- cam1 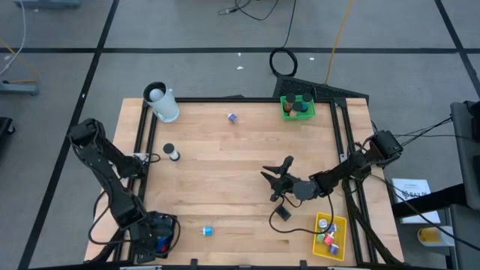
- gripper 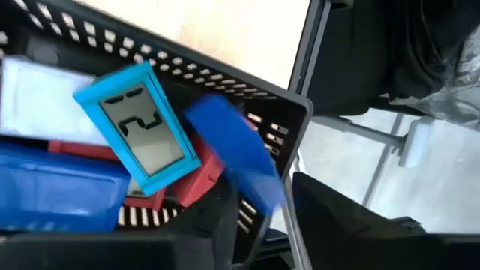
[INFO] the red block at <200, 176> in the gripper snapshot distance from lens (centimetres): 13.1
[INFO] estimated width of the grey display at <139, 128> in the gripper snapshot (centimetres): 2.0
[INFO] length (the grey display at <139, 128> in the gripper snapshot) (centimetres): 4.1
